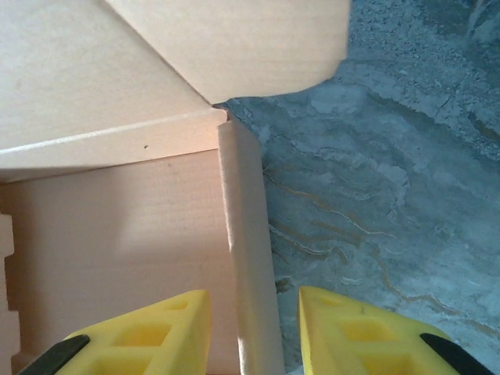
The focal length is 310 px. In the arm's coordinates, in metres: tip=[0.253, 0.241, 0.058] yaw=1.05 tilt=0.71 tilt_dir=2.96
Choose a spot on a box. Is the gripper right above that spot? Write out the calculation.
Box: pixel (116, 234)
Spot straight below the gripper: (254, 303)
Offset right in the picture ≈ -0.078 m
Offset up in the picture ≈ 0.025 m
Picture right, in the arm's axes = (cos(yaw), sin(yaw)) = (cos(1.05), sin(1.05)) = (0.498, 0.867)
Picture up, in the arm's axes = (-sin(yaw), cos(yaw)) = (-0.867, 0.498)
Move = offset right · picture right + offset up · picture up = -0.078 · (0.498, 0.867) + 0.025 · (-0.867, 0.498) = (-0.061, -0.055) m
Goal = tip + move = (0.253, 0.241) + (-0.061, -0.055) = (0.192, 0.186) m
Length of the move = √((-0.061)² + (-0.055)²) = 0.082 m
Lined up (within 0.02 m)? 0.082 ≥ 0.02, so no
